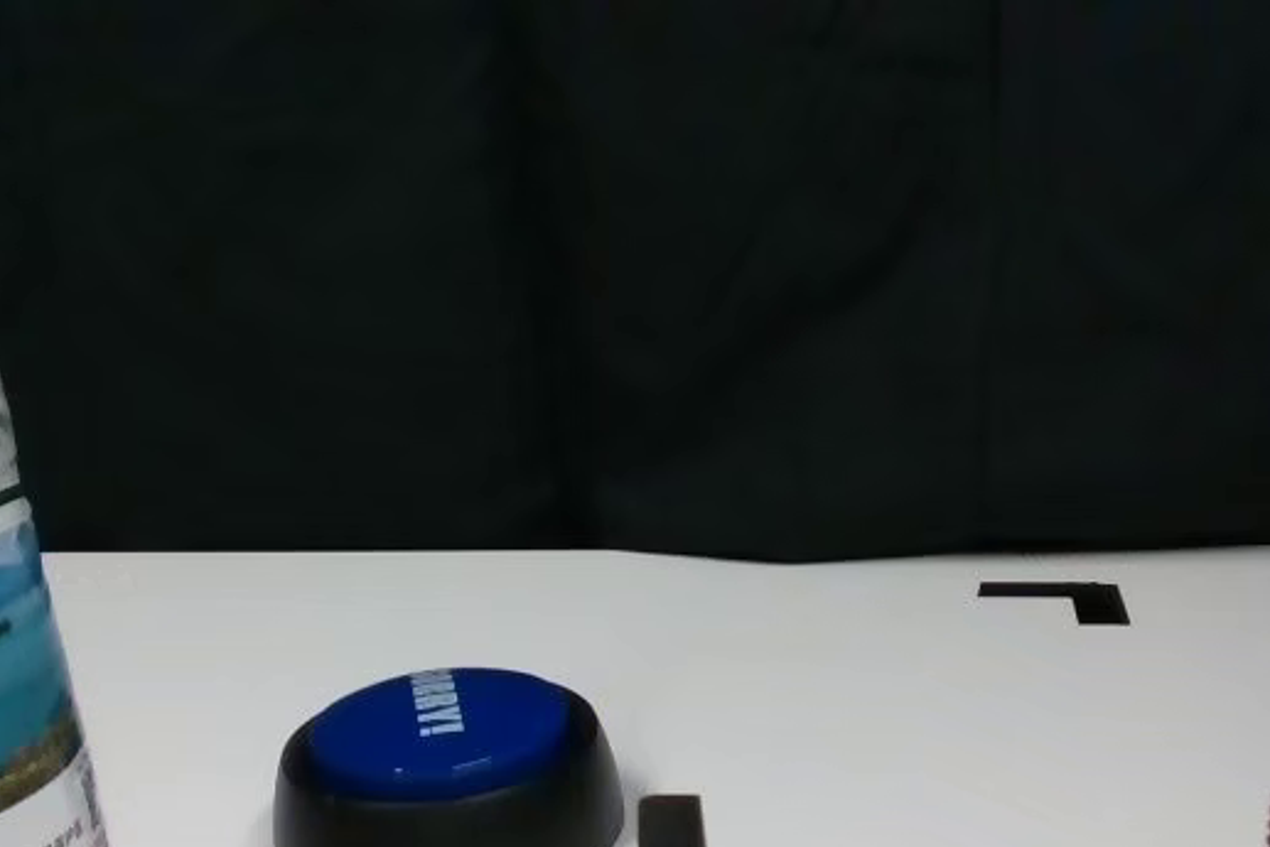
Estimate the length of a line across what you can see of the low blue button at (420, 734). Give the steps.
Actual size ≈ 6.4 cm
Endpoints: (308, 734), (566, 734)
Size in pixels = 566 − 308 = 258 px
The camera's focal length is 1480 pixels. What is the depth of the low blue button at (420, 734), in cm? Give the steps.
Depth = focal length × actual size ÷ size in pixels = 1480 × 6.4 ÷ 258 = 36.7 cm
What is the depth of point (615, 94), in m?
0.53
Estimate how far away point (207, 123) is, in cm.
55.6
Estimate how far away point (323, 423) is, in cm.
60.8
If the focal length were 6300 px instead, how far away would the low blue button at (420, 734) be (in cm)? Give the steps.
Depth = focal length × actual size ÷ size in pixels = 6300 × 6.4 ÷ 258 = 156.3 cm
